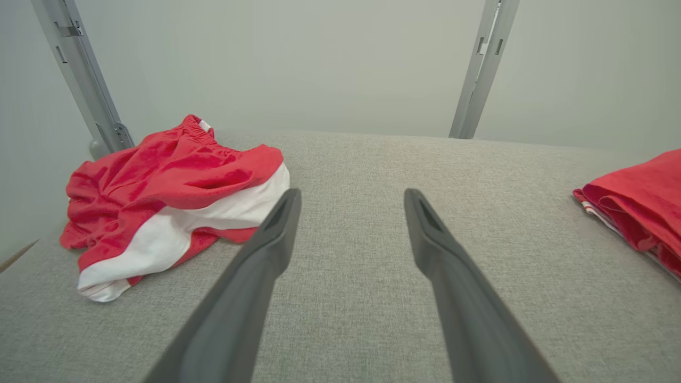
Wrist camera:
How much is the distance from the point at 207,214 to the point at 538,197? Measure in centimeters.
34.2 centimeters.
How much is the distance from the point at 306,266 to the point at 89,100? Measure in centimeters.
77.7 centimeters.
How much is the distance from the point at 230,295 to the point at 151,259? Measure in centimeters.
17.2 centimeters.
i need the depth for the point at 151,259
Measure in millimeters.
188 millimeters.
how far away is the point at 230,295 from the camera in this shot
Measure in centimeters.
6.2 centimeters.
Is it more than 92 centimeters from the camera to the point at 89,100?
No.
